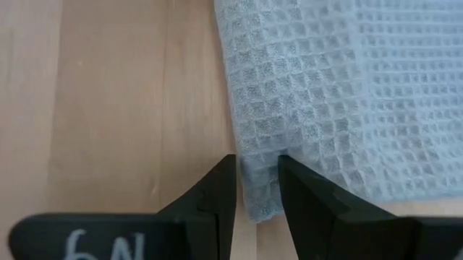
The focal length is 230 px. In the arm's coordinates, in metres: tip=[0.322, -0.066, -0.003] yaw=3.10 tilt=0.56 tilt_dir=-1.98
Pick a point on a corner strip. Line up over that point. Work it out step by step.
Corner strip: pixel (258, 183)
Spot straight below the gripper: (251, 170)
Gap right in the image ≈ 0.003 m
Gap up in the image ≈ -0.007 m
Image right, in the arm's axes = (cos(yaw), sin(yaw)) = (cos(3.10), sin(3.10)) = (-0.999, 0.042)
Image up, in the arm's axes = (-sin(yaw), cos(yaw)) = (-0.042, -0.999)
Move = gap right · image right + gap up · image up = 0.003 · (-0.999, 0.042) + (-0.007) · (-0.042, -0.999) = (-0.003, 0.007) m
Target = tip + move = (0.322, -0.066) + (-0.003, 0.007) = (0.319, -0.059) m
Distance to move = √((-0.003)² + 0.007²) = 0.008 m
Lined up to begin with (within 0.02 m)? 0.008 < 0.02, so yes
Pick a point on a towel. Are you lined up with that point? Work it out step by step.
Towel: pixel (326, 86)
Spot straight below the gripper: (251, 170)
Gap right in the image ≈ 0.038 m
Gap up in the image ≈ 0.042 m
Image right, in the arm's axes = (cos(yaw), sin(yaw)) = (cos(3.10), sin(3.10)) = (-0.999, 0.042)
Image up, in the arm's axes = (-sin(yaw), cos(yaw)) = (-0.042, -0.999)
Move = gap right · image right + gap up · image up = 0.038 · (-0.999, 0.042) + 0.042 · (-0.042, -0.999) = (-0.040, -0.040) m
Target = tip + move = (0.322, -0.066) + (-0.040, -0.040) = (0.282, -0.106) m
Distance to move = √((-0.040)² + (-0.040)²) = 0.057 m
Lined up (within 0.02 m)? 0.057 ≥ 0.02, so no
